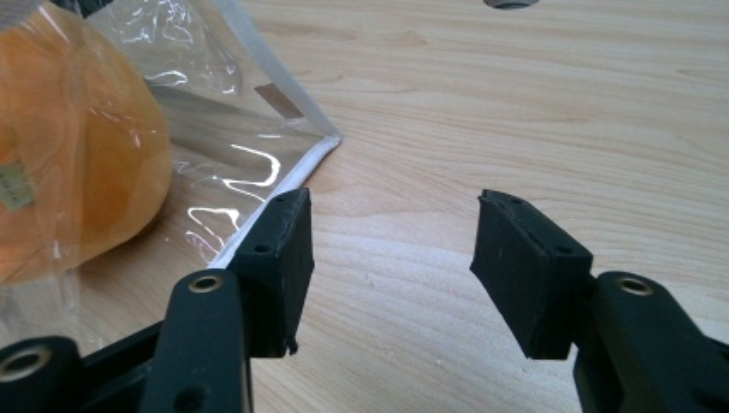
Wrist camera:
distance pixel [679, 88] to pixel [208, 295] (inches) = 11.3
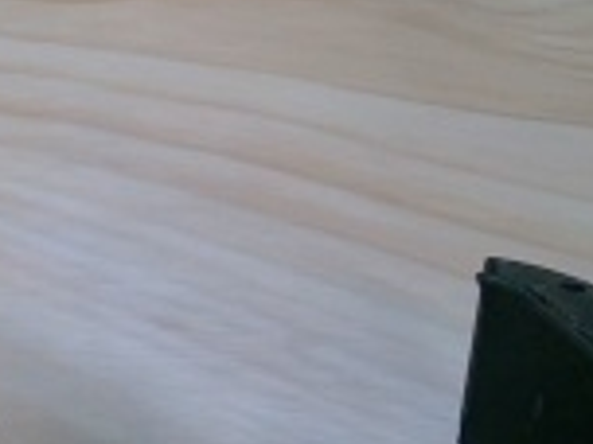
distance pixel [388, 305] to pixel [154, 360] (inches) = 1.5
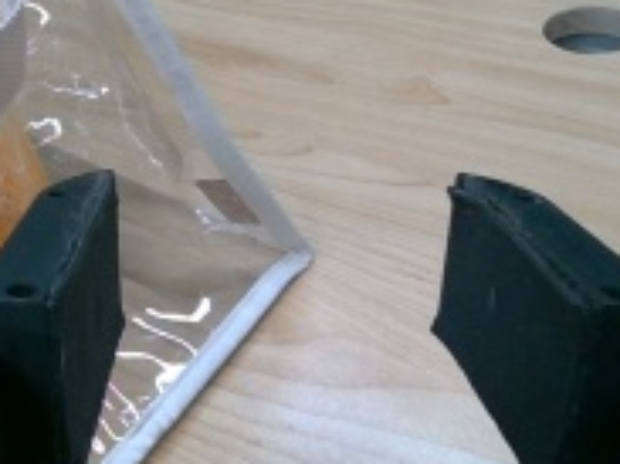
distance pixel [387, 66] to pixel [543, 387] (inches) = 14.2
